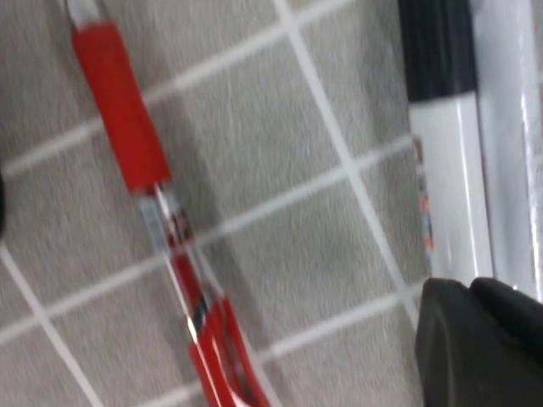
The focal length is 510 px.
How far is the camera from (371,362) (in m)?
0.152

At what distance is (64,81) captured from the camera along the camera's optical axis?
0.134 meters

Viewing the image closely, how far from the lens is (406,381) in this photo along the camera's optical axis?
15.3 cm

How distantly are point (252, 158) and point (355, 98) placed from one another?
31 mm

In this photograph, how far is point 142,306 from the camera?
0.148 meters

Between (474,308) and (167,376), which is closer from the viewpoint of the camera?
(474,308)

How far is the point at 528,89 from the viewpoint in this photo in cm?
12.8

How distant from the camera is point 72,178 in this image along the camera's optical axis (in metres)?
0.140

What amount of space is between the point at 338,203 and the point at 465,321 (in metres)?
0.057

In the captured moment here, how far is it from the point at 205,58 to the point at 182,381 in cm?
9.2

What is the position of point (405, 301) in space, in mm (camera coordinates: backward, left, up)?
(-148, -40, -26)

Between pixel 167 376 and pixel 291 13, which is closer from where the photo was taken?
pixel 291 13

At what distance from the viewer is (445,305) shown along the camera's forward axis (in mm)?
99

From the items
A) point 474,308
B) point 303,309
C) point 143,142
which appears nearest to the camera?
point 474,308

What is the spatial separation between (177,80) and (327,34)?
1.59 inches

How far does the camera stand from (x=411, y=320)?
14.9 cm

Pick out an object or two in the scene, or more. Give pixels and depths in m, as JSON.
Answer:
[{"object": "red pen", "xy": [128, 127], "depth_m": 0.127}, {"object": "all-white marker", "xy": [454, 178], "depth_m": 0.132}]

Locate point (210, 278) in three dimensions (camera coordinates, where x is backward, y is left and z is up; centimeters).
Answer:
(-14.6, 1.6, -1.9)
